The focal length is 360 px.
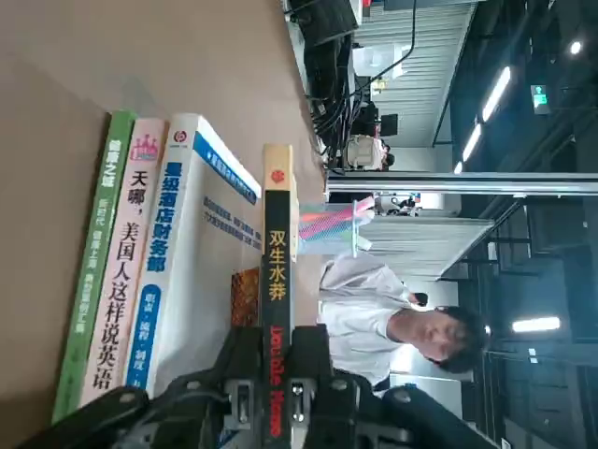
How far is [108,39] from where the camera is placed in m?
0.17

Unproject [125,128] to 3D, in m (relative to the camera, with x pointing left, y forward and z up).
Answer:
(0.083, 0.170, 0.047)

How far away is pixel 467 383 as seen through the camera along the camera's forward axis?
598.2 centimetres

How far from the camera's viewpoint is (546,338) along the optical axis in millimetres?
4595

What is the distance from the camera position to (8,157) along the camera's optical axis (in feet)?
0.41

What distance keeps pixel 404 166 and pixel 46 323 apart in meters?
6.17

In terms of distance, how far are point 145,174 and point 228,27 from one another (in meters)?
0.20

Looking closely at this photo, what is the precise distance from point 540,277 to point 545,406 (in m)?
1.68

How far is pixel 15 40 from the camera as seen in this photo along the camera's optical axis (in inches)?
5.06

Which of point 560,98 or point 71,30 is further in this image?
point 560,98

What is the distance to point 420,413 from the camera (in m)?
0.09

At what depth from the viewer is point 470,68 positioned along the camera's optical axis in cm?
560.3

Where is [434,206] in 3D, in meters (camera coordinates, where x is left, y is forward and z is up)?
(-2.173, 5.936, 0.364)

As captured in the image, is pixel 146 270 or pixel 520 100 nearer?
pixel 146 270

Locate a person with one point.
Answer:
[375, 322]

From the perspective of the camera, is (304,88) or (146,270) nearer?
(146,270)

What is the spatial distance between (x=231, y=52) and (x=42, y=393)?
282mm

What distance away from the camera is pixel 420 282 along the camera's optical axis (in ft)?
21.63
